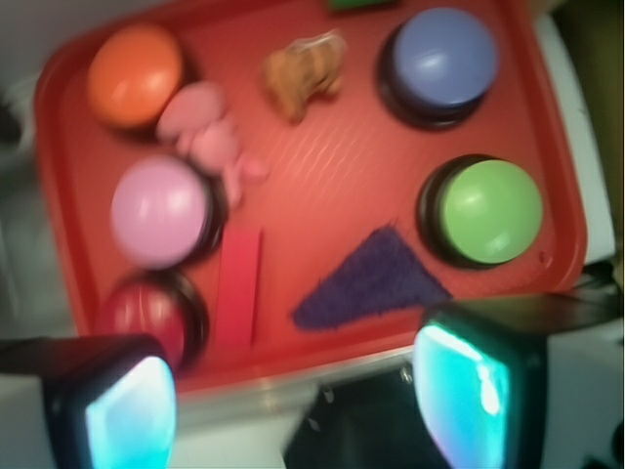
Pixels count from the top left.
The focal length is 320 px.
Is it more than 340 mm from the camera to the spot at 387,373? Yes or no?
No
How far away does the spot at 303,341 sit from the point where this was shot in mm?
255 mm
Checking: how far is the spot at 218,292 from my camera right now in mm?
248 mm
What is the true 3D distance from the spot at 387,373 to the spot at 218,292 in mm?
144 mm
What's the straight distance from the spot at 303,341 over to the spot at 228,334 in mm?
59 mm
What's the camera's distance to the spot at 255,391 in mm?
259 mm
If you measured straight from the spot at 47,202 to the spot at 50,21 with a ruler, what would you get in mm?
145 mm
